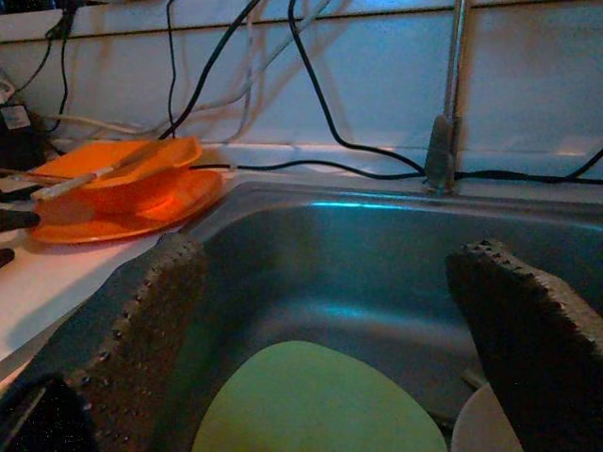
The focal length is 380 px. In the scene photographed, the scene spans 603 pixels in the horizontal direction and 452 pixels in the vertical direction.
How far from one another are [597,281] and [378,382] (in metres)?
0.24

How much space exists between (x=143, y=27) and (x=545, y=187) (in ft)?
1.79

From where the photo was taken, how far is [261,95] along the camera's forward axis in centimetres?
50.8

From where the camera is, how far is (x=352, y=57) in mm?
446

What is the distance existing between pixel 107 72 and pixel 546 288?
0.65m

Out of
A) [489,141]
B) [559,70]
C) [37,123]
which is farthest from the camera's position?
[37,123]

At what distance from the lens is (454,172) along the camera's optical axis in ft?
1.52

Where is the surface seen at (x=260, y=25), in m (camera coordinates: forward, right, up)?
(0.462, -0.051, 0.237)

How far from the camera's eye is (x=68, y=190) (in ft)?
1.16

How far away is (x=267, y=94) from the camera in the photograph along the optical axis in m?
0.51

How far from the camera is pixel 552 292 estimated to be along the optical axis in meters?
0.07

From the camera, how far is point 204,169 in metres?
0.56

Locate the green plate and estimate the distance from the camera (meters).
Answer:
(316, 400), 0.375 meters

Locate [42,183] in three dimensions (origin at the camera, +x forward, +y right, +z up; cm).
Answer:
(43.0, -29.7, 4.1)

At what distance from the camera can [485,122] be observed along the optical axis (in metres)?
0.45

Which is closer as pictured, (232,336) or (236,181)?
(232,336)

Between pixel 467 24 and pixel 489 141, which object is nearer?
pixel 467 24

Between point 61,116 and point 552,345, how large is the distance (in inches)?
29.41
